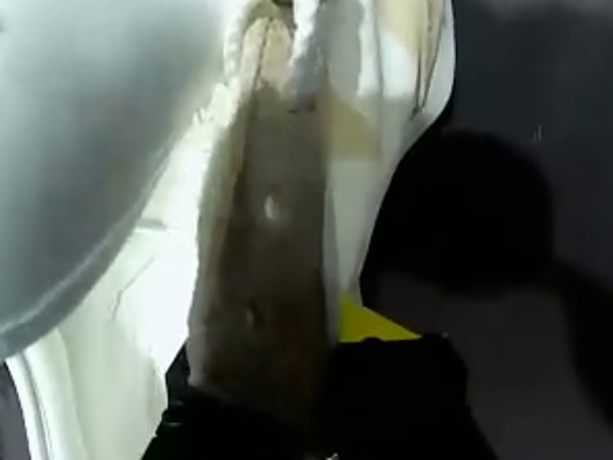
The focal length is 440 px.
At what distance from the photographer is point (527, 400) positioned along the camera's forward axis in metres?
0.177

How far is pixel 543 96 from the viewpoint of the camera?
15.6cm

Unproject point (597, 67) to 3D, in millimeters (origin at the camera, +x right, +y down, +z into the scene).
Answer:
(124, -62, 147)

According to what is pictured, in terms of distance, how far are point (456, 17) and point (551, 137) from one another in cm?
6.5

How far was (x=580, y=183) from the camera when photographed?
157 millimetres

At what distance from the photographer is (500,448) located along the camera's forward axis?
0.601 feet

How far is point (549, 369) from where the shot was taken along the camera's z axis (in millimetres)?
172

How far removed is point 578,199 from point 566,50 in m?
0.063

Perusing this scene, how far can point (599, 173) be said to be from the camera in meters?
0.154

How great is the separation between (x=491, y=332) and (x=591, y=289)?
4.8cm

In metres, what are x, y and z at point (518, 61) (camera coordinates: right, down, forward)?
(0.089, -0.066, 0.157)

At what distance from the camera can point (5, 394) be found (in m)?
0.296

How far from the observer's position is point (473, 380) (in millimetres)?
183

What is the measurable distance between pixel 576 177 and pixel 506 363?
0.087 metres

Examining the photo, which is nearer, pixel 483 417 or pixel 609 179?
pixel 609 179

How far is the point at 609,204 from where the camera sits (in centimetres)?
15.4

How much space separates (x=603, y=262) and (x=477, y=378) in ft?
0.246

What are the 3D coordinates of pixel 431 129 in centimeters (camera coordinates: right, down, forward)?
(5.2, -4.0, 17.2)

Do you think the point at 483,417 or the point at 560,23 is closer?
the point at 560,23

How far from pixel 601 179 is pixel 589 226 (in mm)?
21
